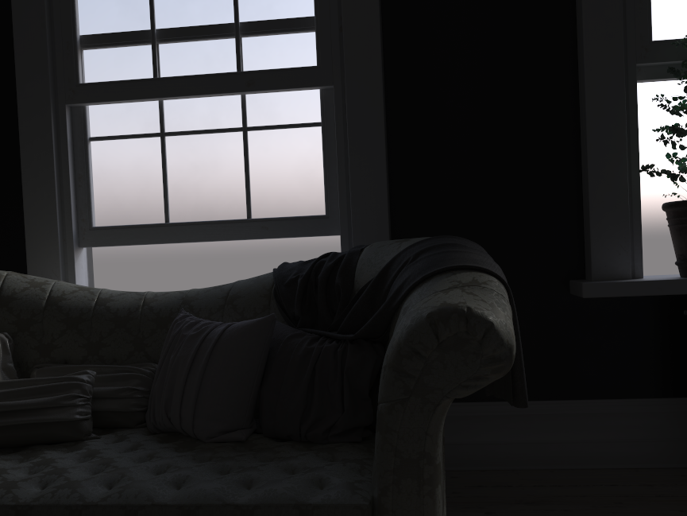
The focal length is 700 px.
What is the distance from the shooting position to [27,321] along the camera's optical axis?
3.00 meters

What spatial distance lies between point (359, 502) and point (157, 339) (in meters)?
1.37

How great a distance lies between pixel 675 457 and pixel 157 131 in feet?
9.84

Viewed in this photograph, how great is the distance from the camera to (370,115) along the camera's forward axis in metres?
3.37

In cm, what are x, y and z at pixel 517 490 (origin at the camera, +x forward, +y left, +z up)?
(309, -77, -104)

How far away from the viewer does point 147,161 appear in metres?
3.63

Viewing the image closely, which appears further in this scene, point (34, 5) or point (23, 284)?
point (34, 5)

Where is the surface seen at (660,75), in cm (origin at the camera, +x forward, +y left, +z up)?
(327, -148, 85)

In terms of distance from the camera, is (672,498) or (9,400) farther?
(672,498)

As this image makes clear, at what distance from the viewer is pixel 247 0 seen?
3496 millimetres

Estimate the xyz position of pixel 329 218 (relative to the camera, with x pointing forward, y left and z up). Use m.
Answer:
(3.48, 0.07, 0.20)

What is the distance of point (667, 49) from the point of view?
3.22 metres

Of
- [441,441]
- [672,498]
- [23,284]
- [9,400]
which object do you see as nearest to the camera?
[441,441]

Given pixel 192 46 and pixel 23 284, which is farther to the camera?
pixel 192 46

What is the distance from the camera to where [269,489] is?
196 centimetres

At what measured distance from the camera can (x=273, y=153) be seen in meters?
3.54

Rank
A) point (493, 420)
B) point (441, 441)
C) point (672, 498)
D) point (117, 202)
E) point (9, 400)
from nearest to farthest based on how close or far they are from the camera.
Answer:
point (441, 441), point (9, 400), point (672, 498), point (493, 420), point (117, 202)

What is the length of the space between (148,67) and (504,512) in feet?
8.78

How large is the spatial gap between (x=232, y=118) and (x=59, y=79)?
894 mm

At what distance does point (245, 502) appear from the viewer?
1.92 meters

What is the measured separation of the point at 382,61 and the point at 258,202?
92 centimetres

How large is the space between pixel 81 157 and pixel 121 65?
0.51m

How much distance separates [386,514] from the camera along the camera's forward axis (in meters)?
1.84
